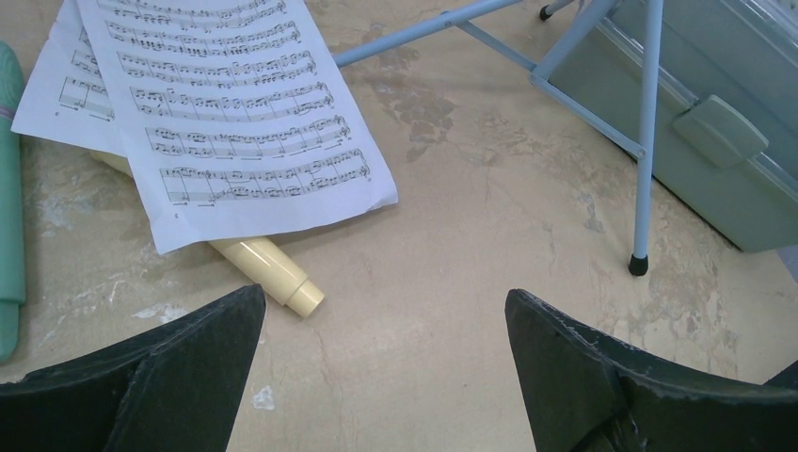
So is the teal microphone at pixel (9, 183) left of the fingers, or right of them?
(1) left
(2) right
(1) left

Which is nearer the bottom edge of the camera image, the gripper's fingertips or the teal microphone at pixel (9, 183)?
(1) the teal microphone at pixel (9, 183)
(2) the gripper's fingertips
(2) the gripper's fingertips

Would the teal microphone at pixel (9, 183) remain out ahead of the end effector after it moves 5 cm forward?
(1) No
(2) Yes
(2) Yes

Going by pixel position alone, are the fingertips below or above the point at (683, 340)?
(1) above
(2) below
(1) above

